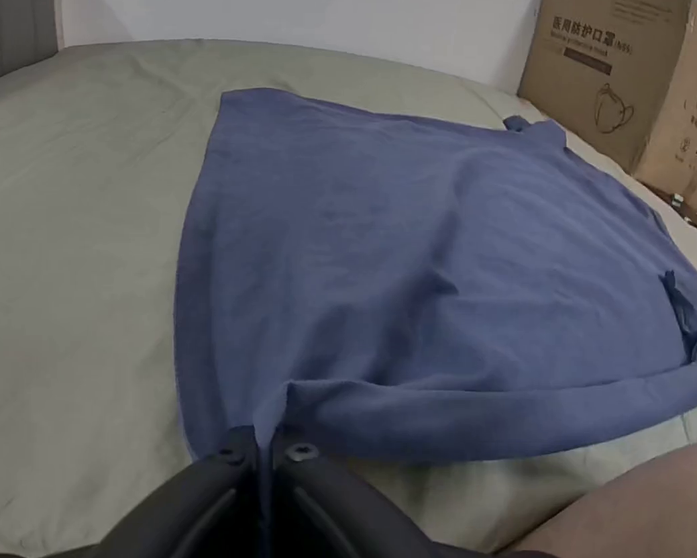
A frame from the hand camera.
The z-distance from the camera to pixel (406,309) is 0.194 m.
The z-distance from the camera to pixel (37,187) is 0.229 m.
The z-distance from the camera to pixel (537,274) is 0.251 m.
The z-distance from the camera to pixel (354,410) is 0.131 m.
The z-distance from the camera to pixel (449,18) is 0.997 m.
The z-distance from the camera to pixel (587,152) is 0.759 m.
